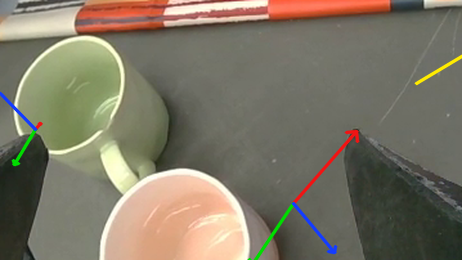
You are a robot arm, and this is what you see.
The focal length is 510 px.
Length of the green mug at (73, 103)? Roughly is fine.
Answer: 117 millimeters or so.
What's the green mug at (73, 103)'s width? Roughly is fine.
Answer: It's about 77 millimeters across.
